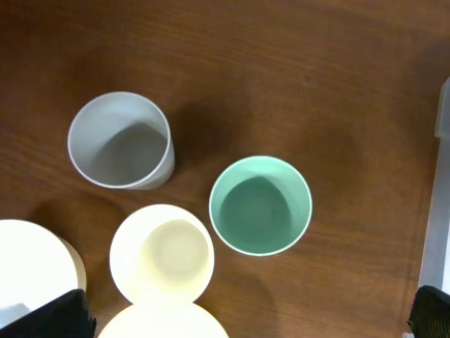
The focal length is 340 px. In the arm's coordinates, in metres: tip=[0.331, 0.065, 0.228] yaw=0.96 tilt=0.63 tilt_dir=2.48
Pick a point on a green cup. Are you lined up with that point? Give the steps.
Green cup: pixel (260, 202)
Where the gripper would land if lowered straight down: (243, 264)
Error right in the image ≈ 0.016 m
Error up in the image ≈ 0.061 m
Image right, in the arm's axes = (cos(yaw), sin(yaw)) = (cos(0.96), sin(0.96)) = (0.574, 0.819)
Image up, in the arm's axes = (-sin(yaw), cos(yaw)) = (-0.819, 0.574)
Move = error right × image right + error up × image up = 0.016 × (0.574, 0.819) + 0.061 × (-0.819, 0.574) = (-0.041, 0.048) m
Goal = tip + move = (0.331, 0.065) + (-0.041, 0.048) = (0.290, 0.113) m
Length of the move = √((-0.041)² + 0.048²) = 0.063 m
Lined up (within 0.02 m)? 0.063 ≥ 0.02, so no
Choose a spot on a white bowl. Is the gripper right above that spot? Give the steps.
White bowl: pixel (7, 268)
Where the gripper would land if lowered straight down: (243, 264)
Error right in the image ≈ -0.223 m
Error up in the image ≈ -0.005 m
Image right, in the arm's axes = (cos(yaw), sin(yaw)) = (cos(0.96), sin(0.96)) = (0.574, 0.819)
Image up, in the arm's axes = (-sin(yaw), cos(yaw)) = (-0.819, 0.574)
Move = error right × image right + error up × image up = -0.223 × (0.574, 0.819) + (-0.005) × (-0.819, 0.574) = (-0.124, -0.186) m
Goal = tip + move = (0.331, 0.065) + (-0.124, -0.186) = (0.207, -0.121) m
Length of the move = √((-0.124)² + (-0.186)²) = 0.224 m
Lined up (within 0.02 m)? 0.224 ≥ 0.02, so no
